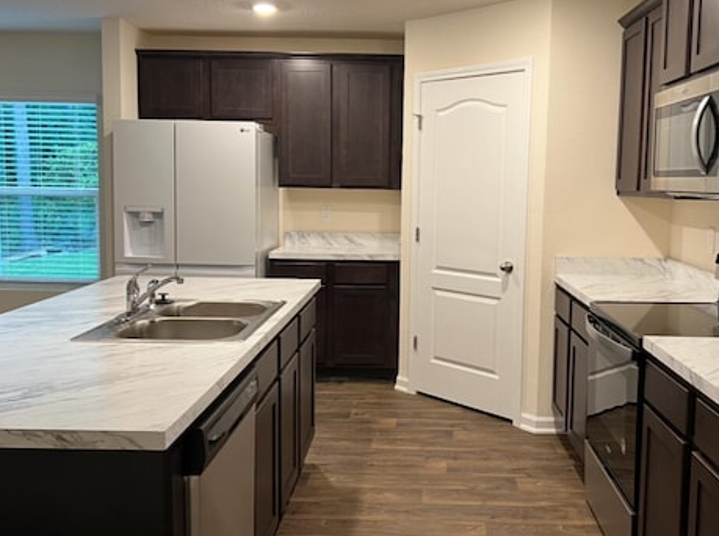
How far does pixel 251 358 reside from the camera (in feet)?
6.57

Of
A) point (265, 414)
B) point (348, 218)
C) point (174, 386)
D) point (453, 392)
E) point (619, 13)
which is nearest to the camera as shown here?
point (174, 386)

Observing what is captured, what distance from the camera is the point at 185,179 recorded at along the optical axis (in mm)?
4435

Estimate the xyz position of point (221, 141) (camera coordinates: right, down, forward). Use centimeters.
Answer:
(-87, -80, 438)

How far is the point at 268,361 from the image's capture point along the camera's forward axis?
2.31 metres

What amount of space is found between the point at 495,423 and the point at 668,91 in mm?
2156

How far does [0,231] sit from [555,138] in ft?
14.1

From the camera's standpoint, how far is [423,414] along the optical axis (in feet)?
13.6

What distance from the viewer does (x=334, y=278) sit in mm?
4746

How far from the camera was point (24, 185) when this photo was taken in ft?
17.8

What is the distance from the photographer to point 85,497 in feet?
4.63

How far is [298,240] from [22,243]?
220cm

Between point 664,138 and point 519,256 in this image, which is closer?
point 664,138

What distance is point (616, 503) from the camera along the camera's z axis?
2425mm

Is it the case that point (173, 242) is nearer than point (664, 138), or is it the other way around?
point (664, 138)

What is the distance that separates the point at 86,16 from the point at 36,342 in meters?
3.30

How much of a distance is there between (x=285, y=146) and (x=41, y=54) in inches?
81.5

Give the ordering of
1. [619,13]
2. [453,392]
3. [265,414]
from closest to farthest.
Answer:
[265,414] < [619,13] < [453,392]

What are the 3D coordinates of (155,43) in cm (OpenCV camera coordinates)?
(-149, -165, 505)

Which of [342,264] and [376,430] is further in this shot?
[342,264]

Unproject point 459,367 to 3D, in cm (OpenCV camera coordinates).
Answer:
(63, 62, 426)

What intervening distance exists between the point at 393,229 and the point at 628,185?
2.06m

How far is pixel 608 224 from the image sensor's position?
3718 millimetres
